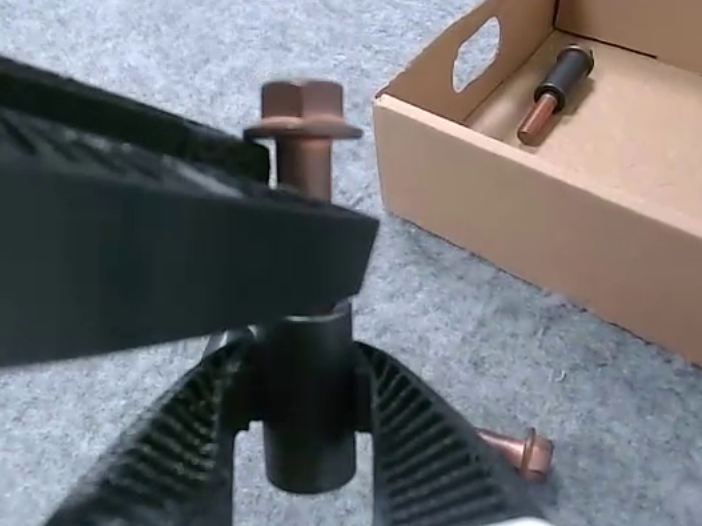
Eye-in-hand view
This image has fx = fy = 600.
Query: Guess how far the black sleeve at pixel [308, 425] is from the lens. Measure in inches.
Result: approx. 4.9 inches
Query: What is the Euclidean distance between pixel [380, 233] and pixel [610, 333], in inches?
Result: approx. 4.3 inches
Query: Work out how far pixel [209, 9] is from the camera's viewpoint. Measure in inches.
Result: approx. 17.5 inches
